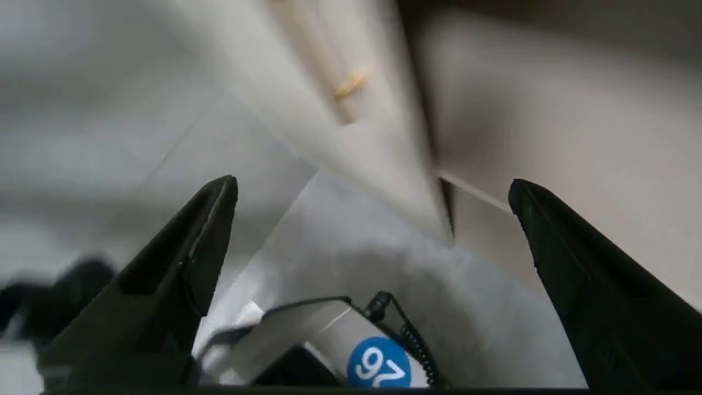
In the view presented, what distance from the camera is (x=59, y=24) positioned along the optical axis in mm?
420

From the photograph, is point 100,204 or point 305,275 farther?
point 305,275

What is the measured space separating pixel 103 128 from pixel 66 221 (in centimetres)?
16.0

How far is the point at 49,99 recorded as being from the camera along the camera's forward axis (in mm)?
447

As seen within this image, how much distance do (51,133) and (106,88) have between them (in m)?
0.09

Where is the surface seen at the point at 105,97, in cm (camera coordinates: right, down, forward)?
(-34.1, -14.0, 49.1)

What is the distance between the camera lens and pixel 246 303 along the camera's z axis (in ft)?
2.88

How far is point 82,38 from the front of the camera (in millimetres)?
441

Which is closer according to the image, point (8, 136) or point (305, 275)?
point (8, 136)

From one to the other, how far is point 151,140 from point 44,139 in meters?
0.14

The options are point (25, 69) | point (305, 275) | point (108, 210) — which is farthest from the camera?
point (305, 275)

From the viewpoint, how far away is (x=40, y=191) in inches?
19.35

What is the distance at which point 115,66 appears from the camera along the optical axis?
48.1cm

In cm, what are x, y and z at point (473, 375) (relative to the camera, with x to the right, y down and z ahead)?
(23.1, 33.5, 65.7)

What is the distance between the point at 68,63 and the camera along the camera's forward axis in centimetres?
44.3

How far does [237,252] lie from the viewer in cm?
86.6

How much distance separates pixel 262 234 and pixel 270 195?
109 mm

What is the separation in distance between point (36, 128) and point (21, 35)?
113 mm

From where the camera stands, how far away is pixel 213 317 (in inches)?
34.99

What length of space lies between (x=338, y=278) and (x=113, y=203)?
18.49 inches

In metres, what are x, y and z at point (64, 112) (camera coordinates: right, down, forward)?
(-0.379, -0.112, 0.464)

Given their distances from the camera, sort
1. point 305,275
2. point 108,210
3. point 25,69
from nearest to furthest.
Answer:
point 25,69, point 108,210, point 305,275

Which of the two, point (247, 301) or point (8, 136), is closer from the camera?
point (8, 136)
